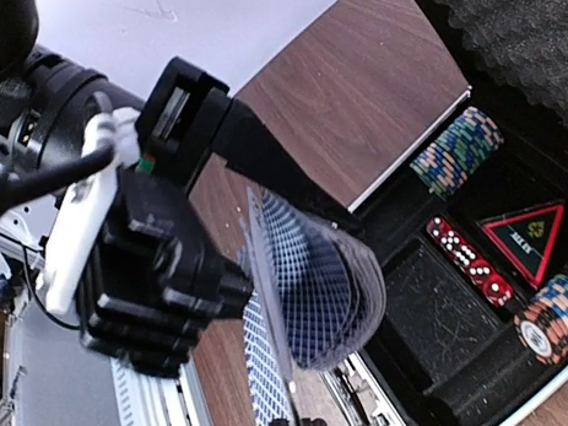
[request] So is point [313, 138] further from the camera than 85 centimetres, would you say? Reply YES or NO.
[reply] NO.
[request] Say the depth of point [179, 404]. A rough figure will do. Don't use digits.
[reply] Forty centimetres.
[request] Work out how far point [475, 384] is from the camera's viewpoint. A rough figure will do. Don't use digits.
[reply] Twenty-four centimetres.
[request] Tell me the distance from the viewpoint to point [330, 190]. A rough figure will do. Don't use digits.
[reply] Forty centimetres.
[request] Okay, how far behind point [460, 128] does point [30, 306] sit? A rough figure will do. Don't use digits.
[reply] Forty-eight centimetres.
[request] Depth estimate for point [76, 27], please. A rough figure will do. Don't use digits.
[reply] Fifty-two centimetres.
